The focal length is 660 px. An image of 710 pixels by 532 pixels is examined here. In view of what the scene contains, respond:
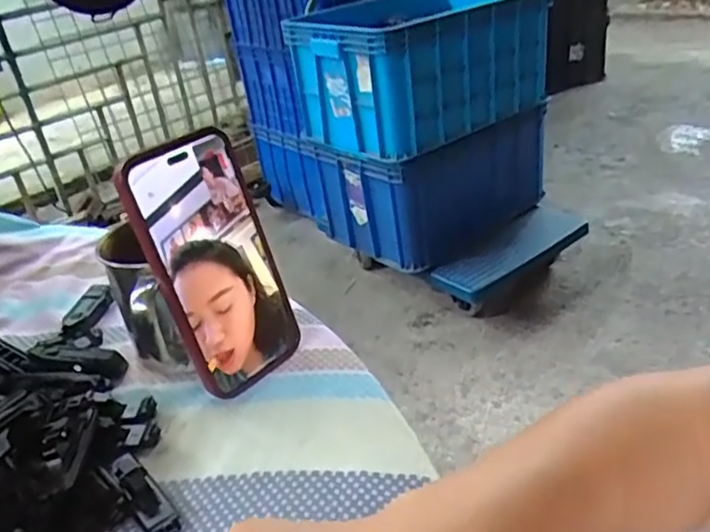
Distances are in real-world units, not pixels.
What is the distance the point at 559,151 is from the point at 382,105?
137.0 cm

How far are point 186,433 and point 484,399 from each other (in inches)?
49.27

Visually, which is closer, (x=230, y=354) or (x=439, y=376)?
(x=230, y=354)

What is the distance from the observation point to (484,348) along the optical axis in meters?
1.72

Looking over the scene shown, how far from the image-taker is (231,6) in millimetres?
2429

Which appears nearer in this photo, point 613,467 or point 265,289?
point 613,467

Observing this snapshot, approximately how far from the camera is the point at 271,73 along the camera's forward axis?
94.95 inches

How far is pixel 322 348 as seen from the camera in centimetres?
46.1

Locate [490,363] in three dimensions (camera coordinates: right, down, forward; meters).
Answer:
(0.342, 0.246, 1.671)

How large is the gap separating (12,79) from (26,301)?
2341 millimetres

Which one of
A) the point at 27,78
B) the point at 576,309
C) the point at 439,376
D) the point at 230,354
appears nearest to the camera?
the point at 230,354

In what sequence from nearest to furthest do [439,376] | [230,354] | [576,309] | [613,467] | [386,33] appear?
[613,467], [230,354], [386,33], [439,376], [576,309]

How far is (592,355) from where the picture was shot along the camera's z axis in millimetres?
1620

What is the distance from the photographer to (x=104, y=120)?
8.929ft

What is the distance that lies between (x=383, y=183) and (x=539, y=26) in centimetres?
60.1

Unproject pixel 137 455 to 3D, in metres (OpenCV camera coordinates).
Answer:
(-0.128, 0.111, 0.390)

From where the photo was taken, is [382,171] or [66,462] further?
[382,171]

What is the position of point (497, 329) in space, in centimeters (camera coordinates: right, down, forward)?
(38.2, 17.0, 178.1)

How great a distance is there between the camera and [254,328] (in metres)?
0.43

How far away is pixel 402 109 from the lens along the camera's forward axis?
1588 mm

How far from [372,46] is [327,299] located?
2.380ft

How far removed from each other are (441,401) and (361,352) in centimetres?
27.9

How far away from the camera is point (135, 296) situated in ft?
1.32
